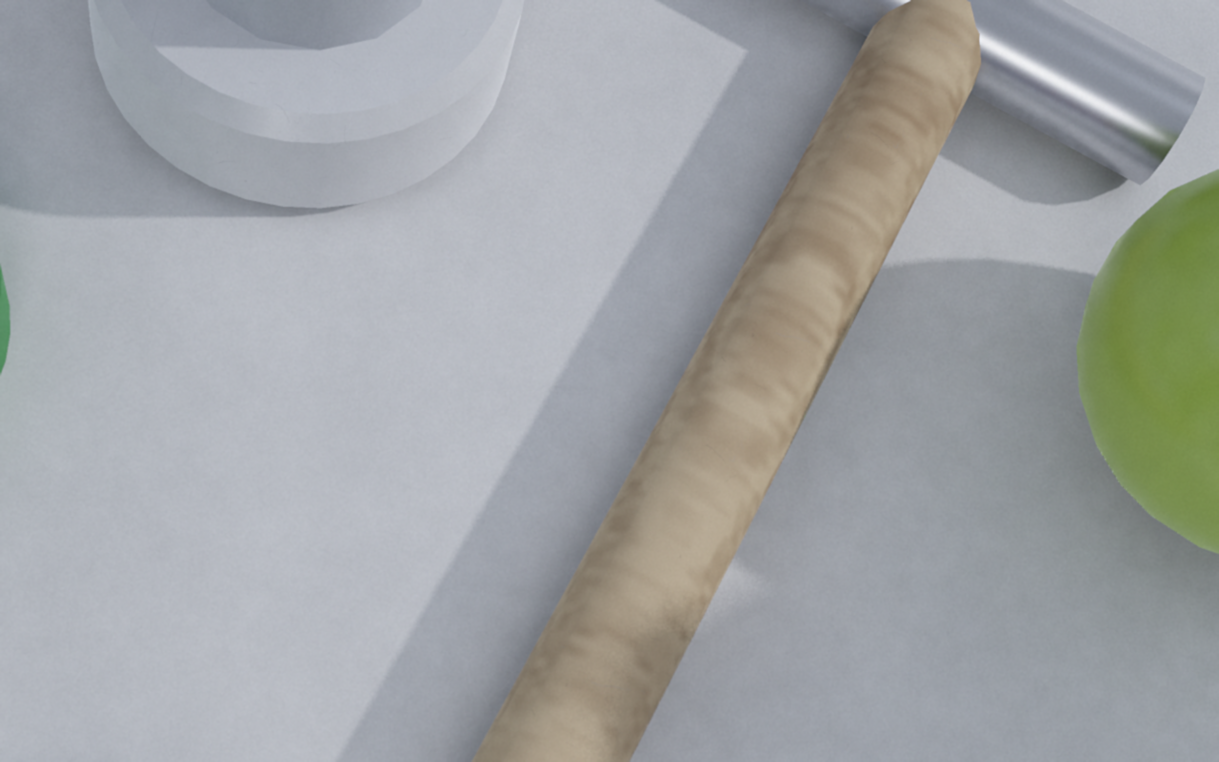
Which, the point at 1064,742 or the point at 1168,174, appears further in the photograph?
the point at 1168,174

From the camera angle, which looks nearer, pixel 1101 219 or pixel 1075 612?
pixel 1075 612

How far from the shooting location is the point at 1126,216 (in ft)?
1.445

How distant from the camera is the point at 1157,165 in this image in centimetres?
42.6

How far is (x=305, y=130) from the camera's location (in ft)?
1.231

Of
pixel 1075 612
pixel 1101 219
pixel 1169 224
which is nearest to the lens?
pixel 1169 224

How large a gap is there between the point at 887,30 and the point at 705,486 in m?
0.114

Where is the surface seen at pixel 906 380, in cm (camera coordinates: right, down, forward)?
(6.1, 0.0, 41.5)

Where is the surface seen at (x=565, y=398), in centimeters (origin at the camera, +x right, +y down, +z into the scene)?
(-0.9, 0.4, 40.0)

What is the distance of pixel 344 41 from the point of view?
37.9 centimetres

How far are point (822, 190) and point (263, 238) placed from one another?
0.368ft

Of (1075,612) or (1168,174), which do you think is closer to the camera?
(1075,612)

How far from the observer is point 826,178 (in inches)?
15.83

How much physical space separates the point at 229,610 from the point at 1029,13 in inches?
8.10

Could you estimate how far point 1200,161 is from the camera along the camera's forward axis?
449mm

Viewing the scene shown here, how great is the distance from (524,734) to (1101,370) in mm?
129

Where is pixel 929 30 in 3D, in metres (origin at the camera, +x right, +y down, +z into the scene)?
(0.067, -0.073, 0.418)

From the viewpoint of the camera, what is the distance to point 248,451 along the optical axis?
15.12 inches

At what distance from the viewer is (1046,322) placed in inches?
16.80

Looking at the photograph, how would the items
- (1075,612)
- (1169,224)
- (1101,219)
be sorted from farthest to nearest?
1. (1101,219)
2. (1075,612)
3. (1169,224)

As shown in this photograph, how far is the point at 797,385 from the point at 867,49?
0.082m

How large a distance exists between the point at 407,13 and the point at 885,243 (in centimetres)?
10.5

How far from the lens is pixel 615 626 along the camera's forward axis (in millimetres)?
358
